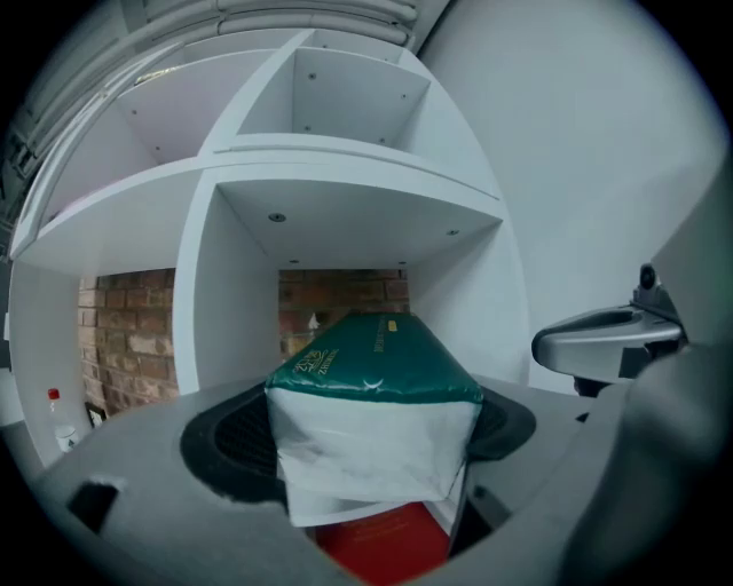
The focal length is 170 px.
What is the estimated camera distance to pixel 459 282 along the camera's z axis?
22.2 cm

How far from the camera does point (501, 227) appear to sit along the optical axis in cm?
15.3

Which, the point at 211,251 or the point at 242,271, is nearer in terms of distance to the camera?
the point at 211,251

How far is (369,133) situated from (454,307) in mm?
437

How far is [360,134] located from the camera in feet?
1.10

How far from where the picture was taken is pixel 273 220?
0.439 ft

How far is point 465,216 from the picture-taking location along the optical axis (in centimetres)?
14.9

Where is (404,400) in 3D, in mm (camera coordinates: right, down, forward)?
(15, 43, 61)

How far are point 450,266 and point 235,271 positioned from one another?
10.12 inches

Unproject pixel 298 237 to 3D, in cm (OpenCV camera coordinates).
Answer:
(-7.4, -5.9, 17.4)

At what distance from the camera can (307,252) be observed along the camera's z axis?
0.22m

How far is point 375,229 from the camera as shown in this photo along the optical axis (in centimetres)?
17.3

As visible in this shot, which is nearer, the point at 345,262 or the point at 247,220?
the point at 247,220

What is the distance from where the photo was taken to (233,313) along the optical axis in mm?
115

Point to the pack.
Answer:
(368, 367)

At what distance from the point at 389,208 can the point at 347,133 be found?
0.37 m

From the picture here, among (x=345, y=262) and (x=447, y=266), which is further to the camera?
(x=345, y=262)

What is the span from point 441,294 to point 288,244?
0.754 ft
